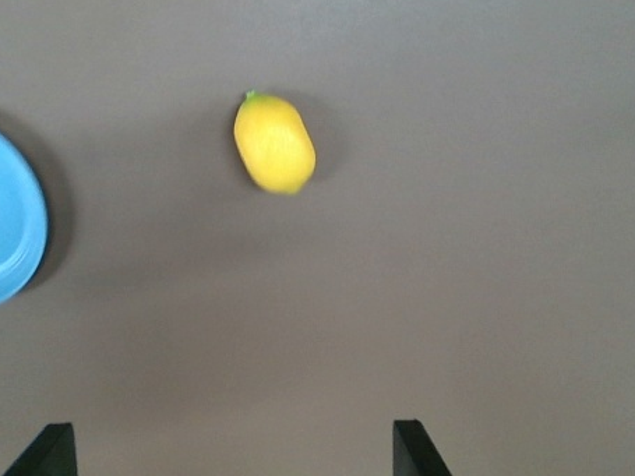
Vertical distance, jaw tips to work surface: 361 millimeters
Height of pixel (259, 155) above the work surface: 46 millimeters
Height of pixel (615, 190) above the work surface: 0 millimeters
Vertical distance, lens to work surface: 497 millimeters
